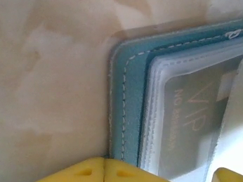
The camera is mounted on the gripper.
<question>Report the horizontal and vertical correction that brings the gripper in line with the card holder seen at [128, 91].</question>
<answer>0.007m to the right, 0.032m up</answer>
<question>From the camera, how far is the card holder seen at [128, 91]?</question>
<answer>0.079m</answer>
